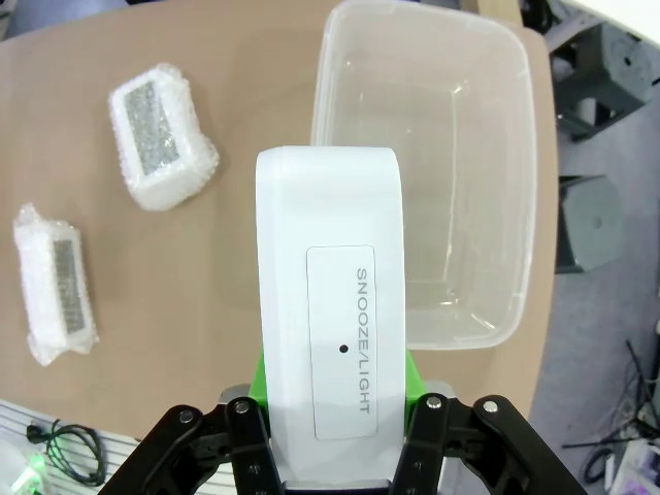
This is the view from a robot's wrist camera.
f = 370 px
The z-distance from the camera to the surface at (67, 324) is 0.348m.
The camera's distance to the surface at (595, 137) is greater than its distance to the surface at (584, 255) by 0.406m.
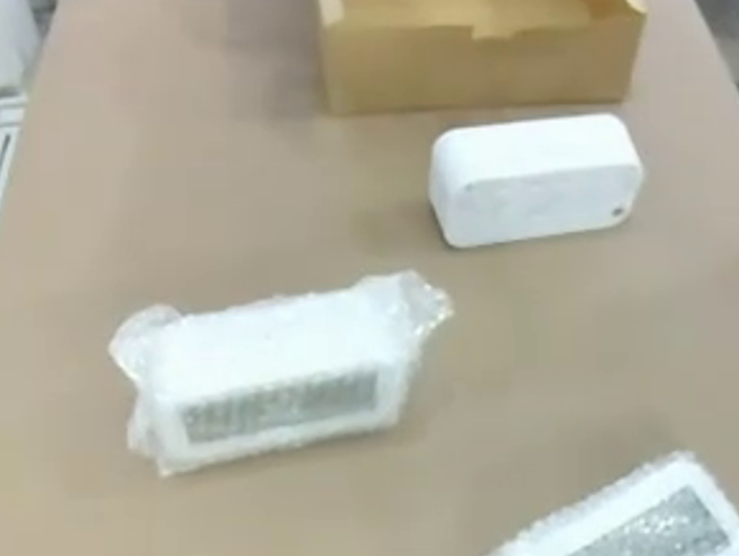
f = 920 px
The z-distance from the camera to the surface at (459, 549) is 0.497m.
